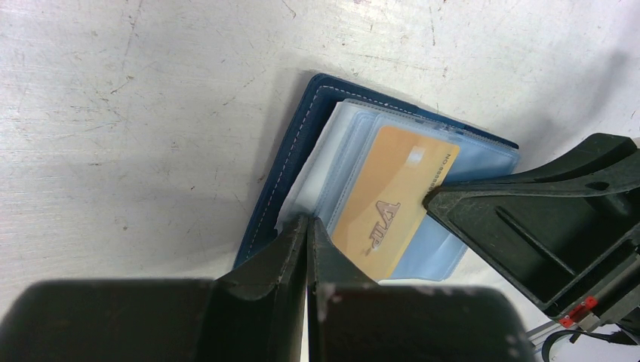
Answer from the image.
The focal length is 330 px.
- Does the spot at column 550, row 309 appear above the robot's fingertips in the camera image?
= no
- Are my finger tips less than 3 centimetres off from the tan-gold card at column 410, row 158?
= no
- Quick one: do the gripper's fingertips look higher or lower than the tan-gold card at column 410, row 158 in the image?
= lower
